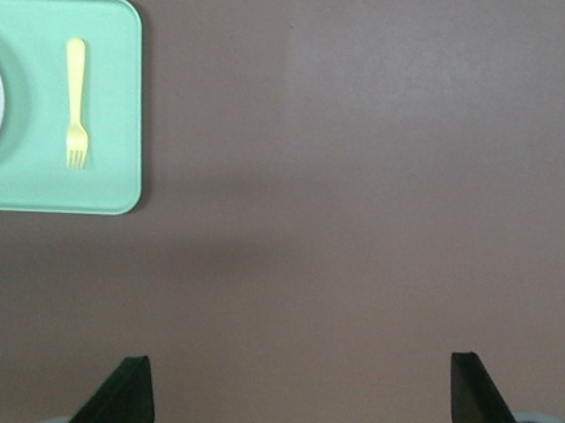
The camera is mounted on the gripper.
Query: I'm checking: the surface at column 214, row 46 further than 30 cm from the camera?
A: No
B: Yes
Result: B
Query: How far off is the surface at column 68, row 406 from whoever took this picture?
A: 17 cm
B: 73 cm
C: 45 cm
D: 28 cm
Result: B
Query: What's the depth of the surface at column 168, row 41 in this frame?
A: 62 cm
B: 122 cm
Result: A
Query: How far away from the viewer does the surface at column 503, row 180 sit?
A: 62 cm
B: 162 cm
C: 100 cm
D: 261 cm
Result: A
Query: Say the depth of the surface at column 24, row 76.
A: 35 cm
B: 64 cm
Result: B
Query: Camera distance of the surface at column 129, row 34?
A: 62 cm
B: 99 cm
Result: A
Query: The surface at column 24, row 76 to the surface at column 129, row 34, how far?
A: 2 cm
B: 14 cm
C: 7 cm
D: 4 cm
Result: B
